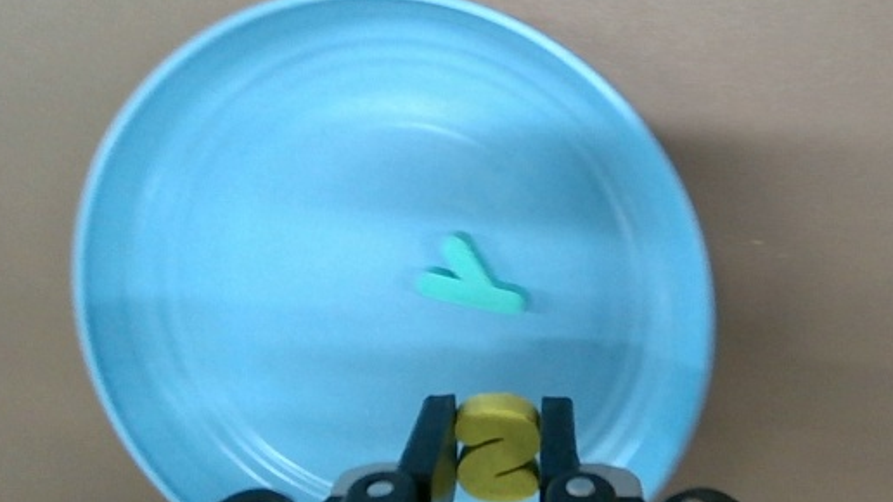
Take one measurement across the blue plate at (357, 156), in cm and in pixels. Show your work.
Actual size ≈ 19.0 cm
Edge pixels: (74, 259), (698, 231)
Apparent size = sqrt((698 - 74)^2 + (259 - 231)^2) = 625 px
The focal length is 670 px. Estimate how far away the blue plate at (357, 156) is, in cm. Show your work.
Depth = focal length * actual size / apparent size = 670 * 19.0 / 625 = 20.4 cm
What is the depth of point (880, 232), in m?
0.211
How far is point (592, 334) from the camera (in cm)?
21.3
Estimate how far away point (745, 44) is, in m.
0.204
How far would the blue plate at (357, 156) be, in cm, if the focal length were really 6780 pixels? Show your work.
Depth = focal length * actual size / apparent size = 6780 * 19.0 / 625 = 206.1 cm
